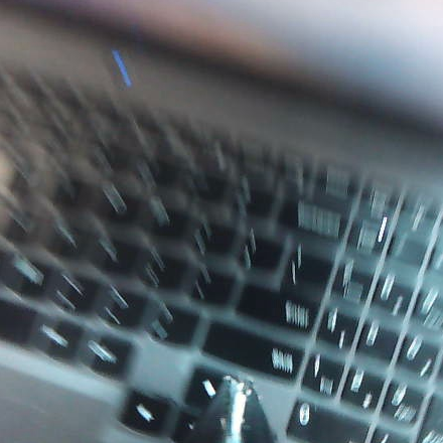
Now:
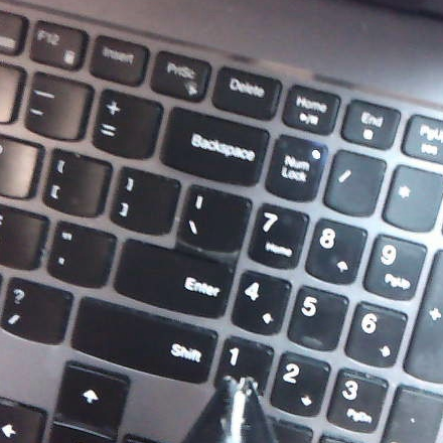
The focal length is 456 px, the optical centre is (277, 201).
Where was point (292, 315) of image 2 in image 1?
[359, 340]
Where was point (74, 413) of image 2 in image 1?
[197, 403]
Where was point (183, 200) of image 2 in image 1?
[287, 255]
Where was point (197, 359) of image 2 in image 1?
[289, 369]
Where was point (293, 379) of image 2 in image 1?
[357, 386]
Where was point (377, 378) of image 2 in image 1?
[417, 388]
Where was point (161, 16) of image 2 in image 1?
[282, 132]
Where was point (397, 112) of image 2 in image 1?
[437, 205]
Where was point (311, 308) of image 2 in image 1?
[373, 337]
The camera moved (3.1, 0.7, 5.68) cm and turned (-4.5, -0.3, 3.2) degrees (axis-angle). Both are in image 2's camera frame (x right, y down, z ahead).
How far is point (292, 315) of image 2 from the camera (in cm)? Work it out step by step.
In image 1: (359, 340)
Lens distortion: small
Without the rotation = (359, 340) rotated by (4.5, 0.3, -3.2) degrees = (366, 297)
Disparity in x = 366 - 292 = 74 px
Pixels from centre = 366 - 277 = 89 px
Depth = (focal length * move right - pixels from centre * move ahead) / disparity = (456 * 3.1 - 89 * 5.68) / 74 = (1413.6 - 505.52) / 74 = 908.08 / 74 = 12.3 cm
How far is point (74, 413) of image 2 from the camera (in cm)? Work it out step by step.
In image 1: (197, 403)
Lens distortion: small
Without the rotation = (197, 403) rotated by (4.5, 0.3, -3.2) degrees = (212, 365)
Disparity in x = 212 - 74 = 138 px
Pixels from centre = 212 - 277 = -65 px
Depth = (focal length * move right - pixels from centre * move ahead) / disparity = (456 * 3.1 - (-65) * 5.68) / 138 = (1413.6 - (-369.2)) / 138 = 1782.8 / 138 = 12.9 cm
